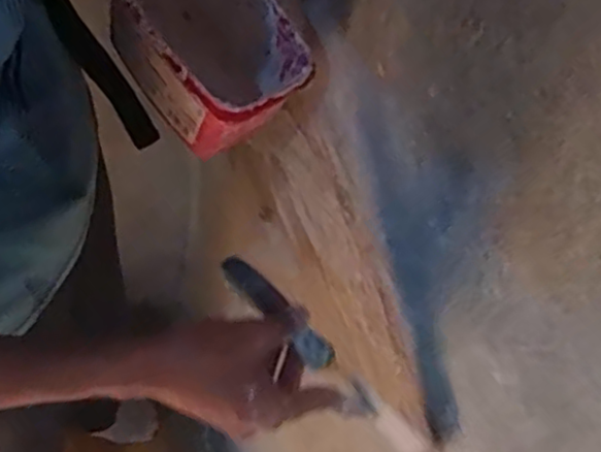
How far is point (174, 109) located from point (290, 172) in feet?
0.594

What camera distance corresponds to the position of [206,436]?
129.2cm

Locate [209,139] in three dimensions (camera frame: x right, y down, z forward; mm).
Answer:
(-69, -64, 518)

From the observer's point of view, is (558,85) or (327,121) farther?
(327,121)

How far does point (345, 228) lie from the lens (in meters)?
0.575

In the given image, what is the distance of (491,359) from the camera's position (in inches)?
16.15

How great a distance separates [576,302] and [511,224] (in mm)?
54

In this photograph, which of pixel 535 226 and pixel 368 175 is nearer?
pixel 535 226

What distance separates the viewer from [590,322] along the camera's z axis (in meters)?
0.330

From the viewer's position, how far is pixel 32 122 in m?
0.452

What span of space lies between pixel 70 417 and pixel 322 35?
99.4 cm

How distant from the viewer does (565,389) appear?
35.3 centimetres

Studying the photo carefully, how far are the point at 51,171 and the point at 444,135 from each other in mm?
271

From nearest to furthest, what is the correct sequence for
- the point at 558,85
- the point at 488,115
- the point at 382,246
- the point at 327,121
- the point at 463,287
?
1. the point at 558,85
2. the point at 488,115
3. the point at 463,287
4. the point at 382,246
5. the point at 327,121

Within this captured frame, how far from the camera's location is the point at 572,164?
1.058 feet

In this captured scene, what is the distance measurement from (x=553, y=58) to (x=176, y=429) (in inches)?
44.57

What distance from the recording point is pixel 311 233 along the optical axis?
65.1 cm

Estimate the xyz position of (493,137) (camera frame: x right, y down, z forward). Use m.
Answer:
(0.096, -0.044, 0.372)

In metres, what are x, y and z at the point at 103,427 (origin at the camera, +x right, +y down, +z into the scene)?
(-0.380, 0.389, 1.270)

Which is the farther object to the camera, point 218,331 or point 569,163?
point 218,331

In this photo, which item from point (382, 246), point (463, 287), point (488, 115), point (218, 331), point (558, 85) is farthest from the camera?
point (382, 246)

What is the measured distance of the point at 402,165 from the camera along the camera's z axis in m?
0.465

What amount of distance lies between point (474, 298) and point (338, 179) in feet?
0.616
